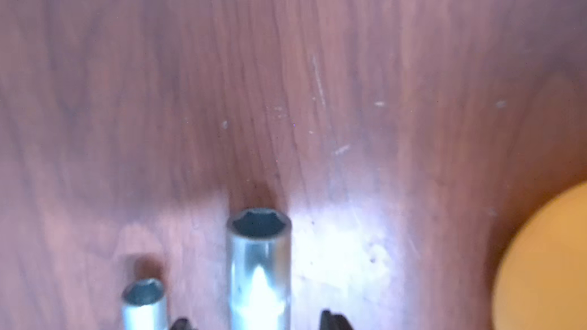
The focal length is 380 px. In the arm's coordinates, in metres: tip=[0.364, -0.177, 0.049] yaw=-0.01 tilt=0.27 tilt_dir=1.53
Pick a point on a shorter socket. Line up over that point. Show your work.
Shorter socket: pixel (144, 320)
Spot straight below the gripper: (263, 284)
Error right in the image ≈ -0.037 m
Error up in the image ≈ -0.014 m
Image right, in the arm's axes = (cos(yaw), sin(yaw)) = (cos(-0.01), sin(-0.01)) = (1.000, -0.010)
Image up, in the arm's axes = (-sin(yaw), cos(yaw)) = (0.010, 1.000)
Move = error right * image right + error up * image up = -0.037 * (1.000, -0.010) + (-0.014) * (0.010, 1.000) = (-0.037, -0.014) m
Goal = tip + move = (0.364, -0.177) + (-0.037, -0.014) = (0.327, -0.191) m
Length of the move = sqrt((-0.037)^2 + (-0.014)^2) = 0.040 m
Lined up before moving (within 0.02 m)? 0.040 >= 0.02, so no
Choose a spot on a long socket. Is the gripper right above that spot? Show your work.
Long socket: pixel (259, 292)
Spot straight below the gripper: (263, 284)
Error right in the image ≈ -0.001 m
Error up in the image ≈ -0.002 m
Image right, in the arm's axes = (cos(yaw), sin(yaw)) = (cos(-0.01), sin(-0.01)) = (1.000, -0.010)
Image up, in the arm's axes = (-sin(yaw), cos(yaw)) = (0.010, 1.000)
Move = error right * image right + error up * image up = -0.001 * (1.000, -0.010) + (-0.002) * (0.010, 1.000) = (-0.001, -0.002) m
Goal = tip + move = (0.364, -0.177) + (-0.001, -0.002) = (0.363, -0.179) m
Length of the move = sqrt((-0.001)^2 + (-0.002)^2) = 0.002 m
Lined up (within 0.02 m)? 0.002 < 0.02, so yes
